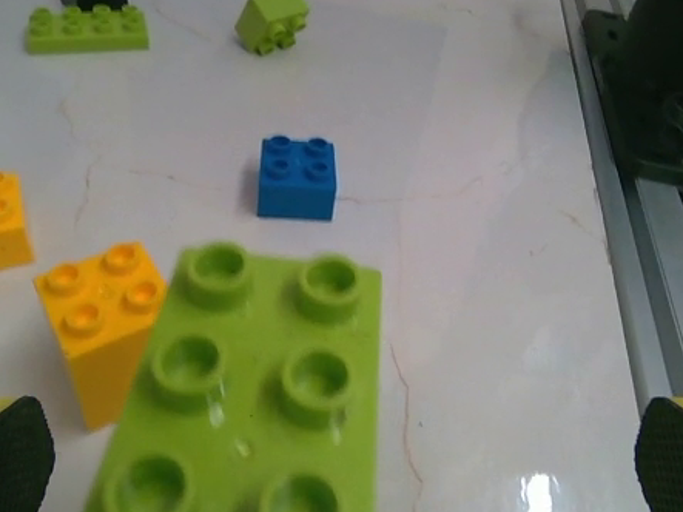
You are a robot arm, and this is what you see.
If the robot grabbed the lime green brick @ 244,437 when it meant to grab the small orange brick @ 102,326, did it err to the left or right?
Right.
After turning this image a quarter turn counterclockwise, is the lime green brick @ 244,437 above or below the small orange brick @ 102,326?
Above.
A gripper starting at the camera moves straight at a fixed speed. Which of the small orange brick @ 102,326 or the lime green brick @ 244,437 takes more time to reach?
The small orange brick.
